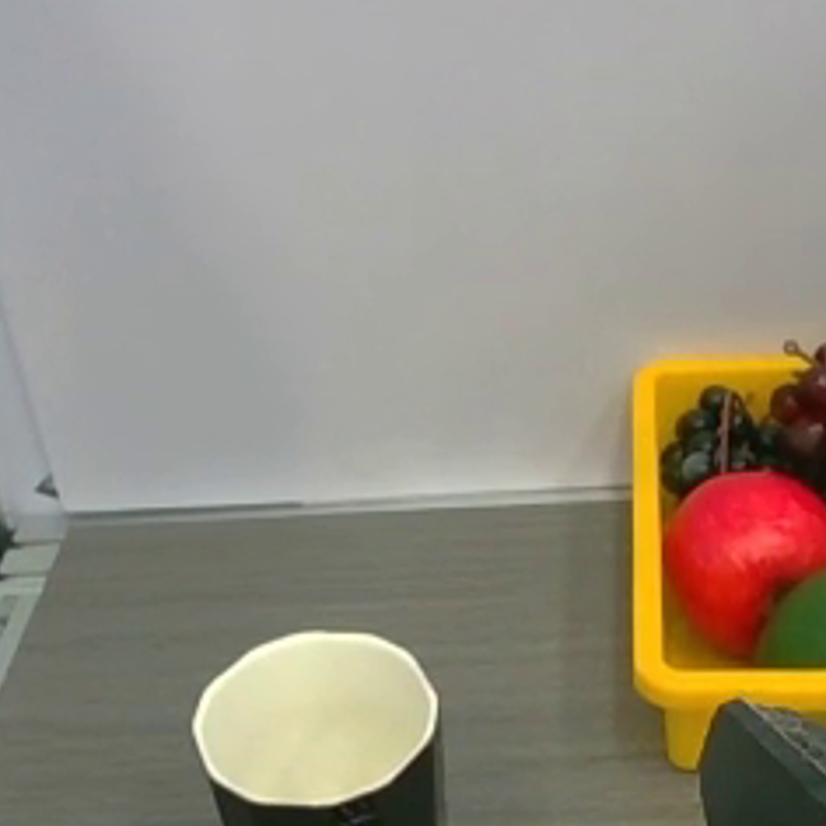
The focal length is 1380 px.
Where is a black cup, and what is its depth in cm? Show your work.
Position in the image: (320, 729)
Edges: (218, 803), (442, 803)
Size in pixels = 442 - 218 = 224 px
Actual size ≈ 7.5 cm
Distance = focal length · actual size / size in pixels = 1380 · 7.5 / 224 = 46.2 cm
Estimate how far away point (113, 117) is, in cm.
65.6
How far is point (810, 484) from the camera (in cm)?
62.5
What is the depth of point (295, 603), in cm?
68.9
